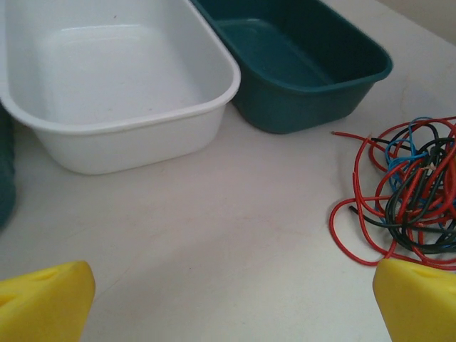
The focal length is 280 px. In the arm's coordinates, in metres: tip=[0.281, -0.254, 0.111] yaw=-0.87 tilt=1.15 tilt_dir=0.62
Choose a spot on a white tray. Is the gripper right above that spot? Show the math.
White tray: at (142, 120)
Where the gripper would land: (204, 331)
Offset right in the image ≈ -0.050 m
Offset up in the image ≈ 0.101 m
Image right, in the arm's axes = (cos(yaw), sin(yaw)) = (cos(-0.87), sin(-0.87)) = (0.645, -0.764)
Image up, in the arm's axes = (-sin(yaw), cos(yaw)) = (0.764, 0.645)
Move = offset right × image right + offset up × image up = -0.050 × (0.645, -0.764) + 0.101 × (0.764, 0.645) = (0.045, 0.103) m
New position = tip + move = (0.281, -0.254) + (0.045, 0.103) = (0.326, -0.151) m
Distance to move = √(0.045² + 0.103²) = 0.112 m
Lined up (within 0.02 m)? 0.112 ≥ 0.02, so no
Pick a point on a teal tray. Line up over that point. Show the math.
Teal tray: at (314, 100)
Where the gripper would land: (204, 331)
Offset right in the image ≈ 0.078 m
Offset up in the image ≈ 0.164 m
Image right, in the arm's axes = (cos(yaw), sin(yaw)) = (cos(-0.87), sin(-0.87)) = (0.645, -0.764)
Image up, in the arm's axes = (-sin(yaw), cos(yaw)) = (0.764, 0.645)
Move = offset right × image right + offset up × image up = 0.078 × (0.645, -0.764) + 0.164 × (0.764, 0.645) = (0.176, 0.046) m
New position = tip + move = (0.281, -0.254) + (0.176, 0.046) = (0.457, -0.208) m
Distance to move = √(0.176² + 0.046²) = 0.182 m
Already lined up (within 0.02 m)? 0.182 ≥ 0.02, so no
